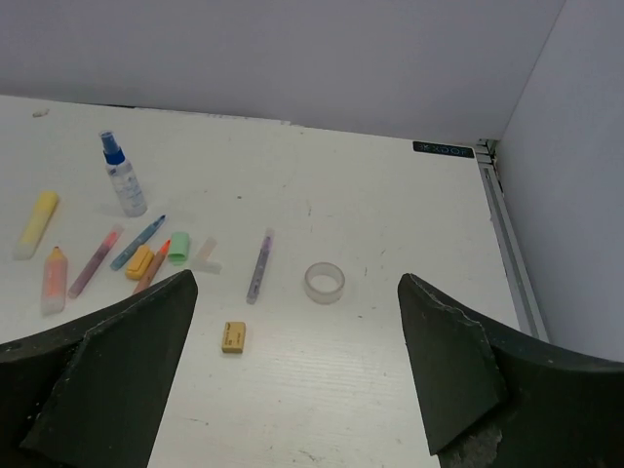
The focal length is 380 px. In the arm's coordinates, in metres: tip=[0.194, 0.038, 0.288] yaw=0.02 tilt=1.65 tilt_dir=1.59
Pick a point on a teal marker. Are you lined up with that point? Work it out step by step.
Teal marker: at (152, 228)
Spot straight below the gripper: (298, 465)
Offset right in the picture: about -0.213 m
Offset up in the picture: about 0.284 m
Picture right, in the arm's axes = (cos(yaw), sin(yaw)) = (cos(0.02), sin(0.02)) = (1.000, 0.020)
Picture up, in the arm's axes = (-sin(yaw), cos(yaw)) = (-0.020, 1.000)
Move = offset right * picture right + offset up * picture up = -0.213 * (1.000, 0.020) + 0.284 * (-0.020, 1.000) = (-0.219, 0.280) m
New position = tip + move = (0.194, 0.038) + (-0.219, 0.280) = (-0.025, 0.318) m
Distance to move = sqrt((-0.219)^2 + 0.280^2) = 0.355 m
Lined up (within 0.02 m)? 0.355 >= 0.02, so no
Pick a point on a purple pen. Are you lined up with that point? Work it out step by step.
Purple pen: at (88, 272)
Spot straight below the gripper: (298, 465)
Offset right in the picture: about -0.272 m
Offset up in the picture: about 0.205 m
Picture right, in the arm's axes = (cos(yaw), sin(yaw)) = (cos(0.02), sin(0.02)) = (1.000, 0.020)
Picture up, in the arm's axes = (-sin(yaw), cos(yaw)) = (-0.020, 1.000)
Move = offset right * picture right + offset up * picture up = -0.272 * (1.000, 0.020) + 0.205 * (-0.020, 1.000) = (-0.276, 0.200) m
New position = tip + move = (0.194, 0.038) + (-0.276, 0.200) = (-0.082, 0.238) m
Distance to move = sqrt((-0.276)^2 + 0.200^2) = 0.341 m
Lined up (within 0.02 m)? 0.341 >= 0.02, so no
